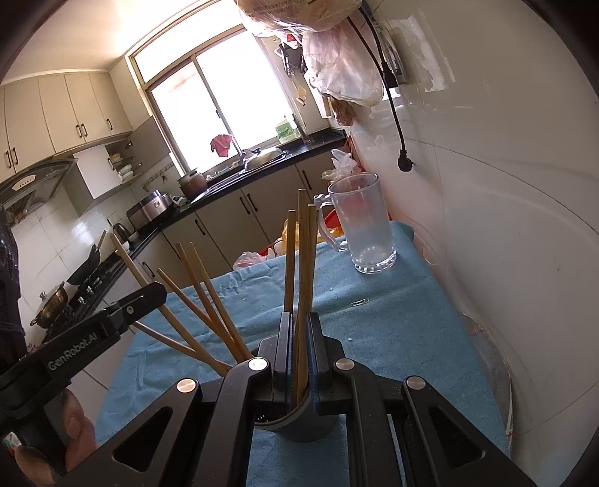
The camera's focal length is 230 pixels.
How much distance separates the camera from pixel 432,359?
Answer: 0.2 m
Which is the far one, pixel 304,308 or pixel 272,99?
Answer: pixel 272,99
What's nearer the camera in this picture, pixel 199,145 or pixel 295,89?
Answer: pixel 295,89
